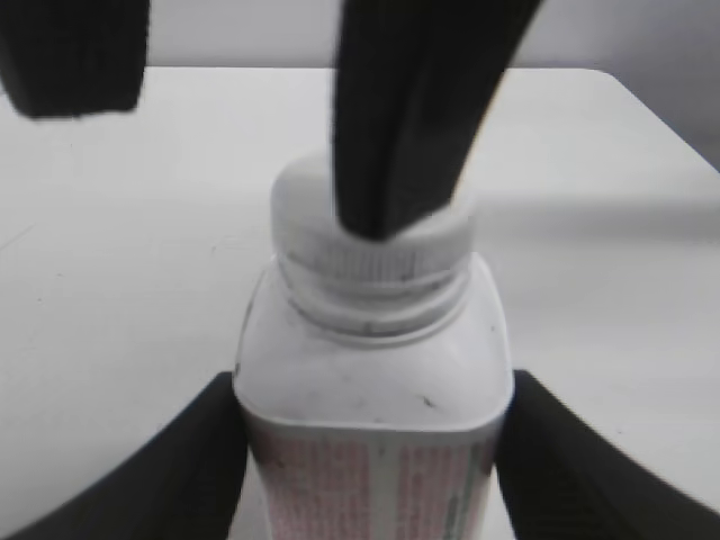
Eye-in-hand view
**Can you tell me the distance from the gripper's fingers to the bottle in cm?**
Approximately 2.5 cm

